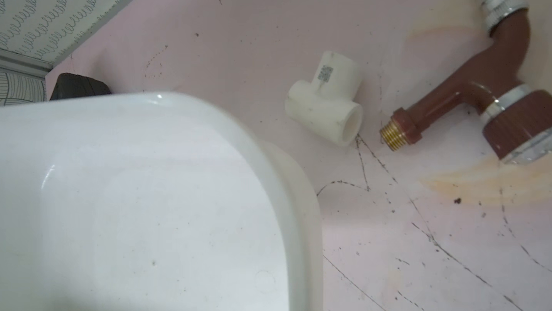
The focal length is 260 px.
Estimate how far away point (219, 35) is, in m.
0.309
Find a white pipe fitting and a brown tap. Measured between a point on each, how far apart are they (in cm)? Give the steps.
White pipe fitting: pixel (320, 106), depth ≈ 20.4 cm
Brown tap: pixel (529, 123), depth ≈ 14.2 cm
Offset across the image ≈ 11.2 cm
Depth offset = 20.4 - 14.2 = 6.2 cm
Distance = √(offset across the image² + depth offset²) = √(11.2² + 6.2²) = 12.8 cm
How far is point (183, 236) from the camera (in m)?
0.159
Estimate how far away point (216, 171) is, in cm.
14.7
